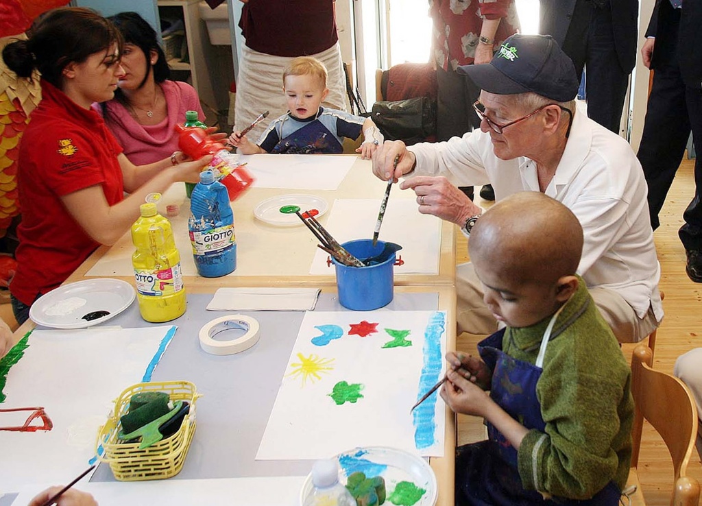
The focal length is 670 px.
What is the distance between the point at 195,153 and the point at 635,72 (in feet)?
10.6

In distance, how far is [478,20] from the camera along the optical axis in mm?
3229

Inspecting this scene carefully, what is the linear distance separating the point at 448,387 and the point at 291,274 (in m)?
0.57

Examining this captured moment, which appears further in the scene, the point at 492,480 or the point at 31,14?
the point at 31,14

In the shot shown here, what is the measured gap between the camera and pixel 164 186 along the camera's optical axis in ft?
5.78

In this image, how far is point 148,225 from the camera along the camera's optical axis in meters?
1.27

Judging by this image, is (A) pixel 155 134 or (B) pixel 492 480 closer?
(B) pixel 492 480

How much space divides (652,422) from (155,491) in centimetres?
84

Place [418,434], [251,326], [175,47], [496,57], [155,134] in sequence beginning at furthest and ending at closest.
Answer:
[175,47]
[155,134]
[496,57]
[251,326]
[418,434]

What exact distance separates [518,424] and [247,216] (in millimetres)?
1081

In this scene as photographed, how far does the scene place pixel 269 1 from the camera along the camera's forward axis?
295 cm

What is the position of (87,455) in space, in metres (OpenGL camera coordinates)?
(-0.40, -0.31, -1.01)

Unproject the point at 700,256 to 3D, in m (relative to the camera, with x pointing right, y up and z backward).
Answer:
(1.57, -0.01, -2.99)

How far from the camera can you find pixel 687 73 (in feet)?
8.98

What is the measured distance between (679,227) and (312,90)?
2096 mm

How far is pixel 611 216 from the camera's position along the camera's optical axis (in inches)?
56.9

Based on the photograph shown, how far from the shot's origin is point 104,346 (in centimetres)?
129

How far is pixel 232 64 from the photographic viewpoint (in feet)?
16.0

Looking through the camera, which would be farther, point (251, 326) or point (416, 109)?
point (416, 109)

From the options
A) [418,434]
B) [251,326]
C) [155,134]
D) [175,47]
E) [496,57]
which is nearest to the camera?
[418,434]

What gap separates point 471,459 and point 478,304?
2.13ft

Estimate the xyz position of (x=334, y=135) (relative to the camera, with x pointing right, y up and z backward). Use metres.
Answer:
(-0.06, 0.47, -2.65)

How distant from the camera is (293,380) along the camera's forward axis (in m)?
1.16
